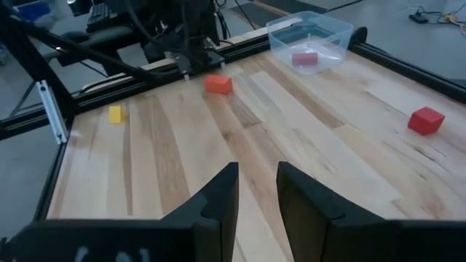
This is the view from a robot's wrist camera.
The image puts the orange block at pixel 217,84 at a depth of 55.5 cm.
The width across the orange block at pixel 217,84 works out to 4.3 cm.
